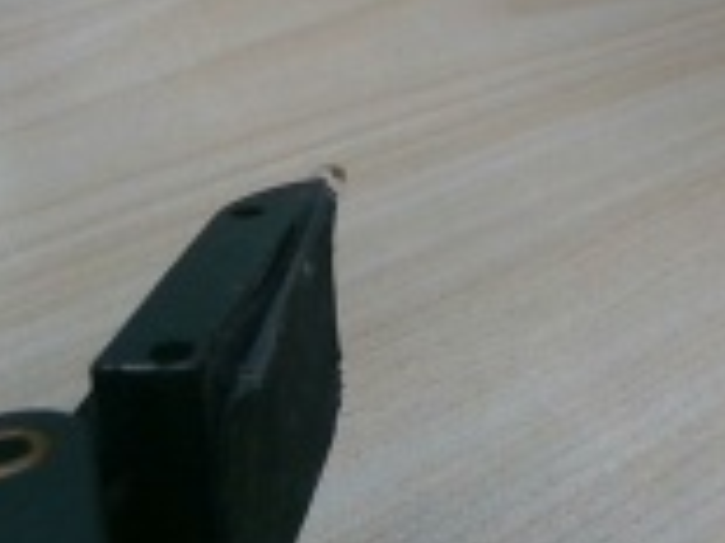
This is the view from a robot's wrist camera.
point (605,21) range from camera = 19.9 centimetres.
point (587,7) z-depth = 20.2 centimetres.
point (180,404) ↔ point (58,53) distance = 13.3 centimetres.
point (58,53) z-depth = 18.8 centimetres.
